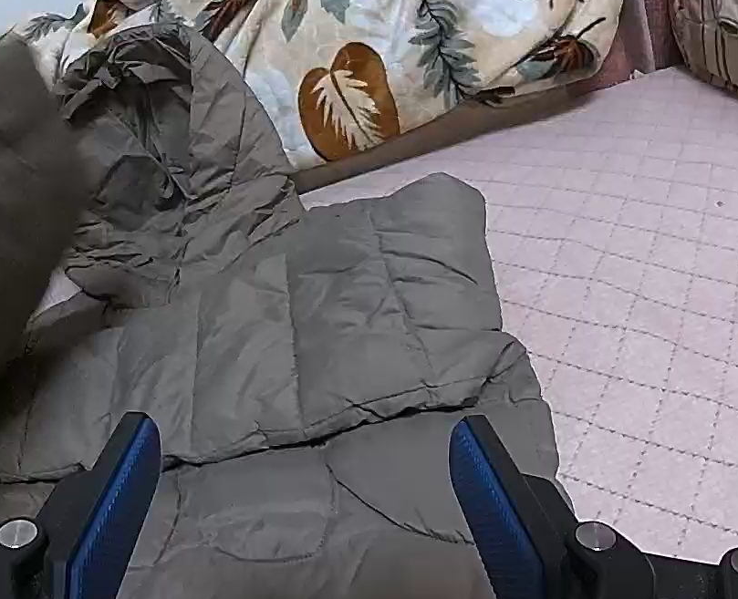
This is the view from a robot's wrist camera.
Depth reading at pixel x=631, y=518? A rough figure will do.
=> ~9in.
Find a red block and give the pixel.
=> I can't spot any red block.
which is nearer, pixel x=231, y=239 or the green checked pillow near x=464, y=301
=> I can't tell, because I don't see any green checked pillow.
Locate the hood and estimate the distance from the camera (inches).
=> x=177, y=120, 21in
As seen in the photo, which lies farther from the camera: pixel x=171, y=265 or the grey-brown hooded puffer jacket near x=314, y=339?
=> Pixel x=171, y=265.
